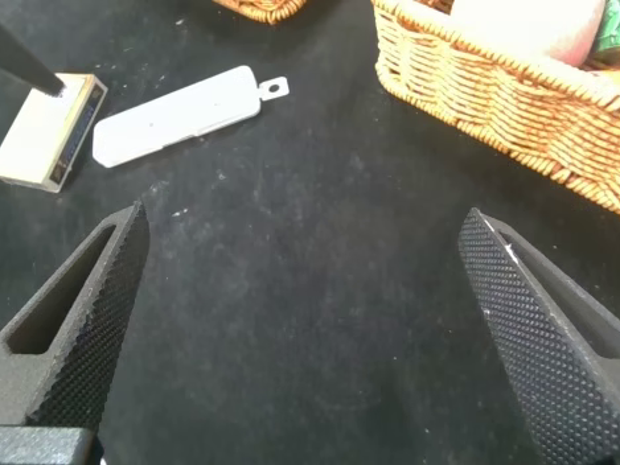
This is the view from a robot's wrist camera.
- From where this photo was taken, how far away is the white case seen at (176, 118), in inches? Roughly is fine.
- approx. 12 in
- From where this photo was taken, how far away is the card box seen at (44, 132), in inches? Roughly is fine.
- approx. 13 in
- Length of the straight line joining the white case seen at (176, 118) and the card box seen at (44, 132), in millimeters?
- approx. 113 mm
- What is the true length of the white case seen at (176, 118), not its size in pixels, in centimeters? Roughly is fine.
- approx. 13 cm
